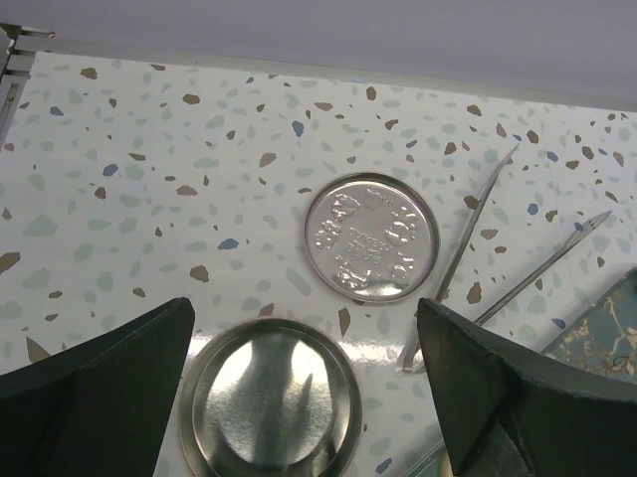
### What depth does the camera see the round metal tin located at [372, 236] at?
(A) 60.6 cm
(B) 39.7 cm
B

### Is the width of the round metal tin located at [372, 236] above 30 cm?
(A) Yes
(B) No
B

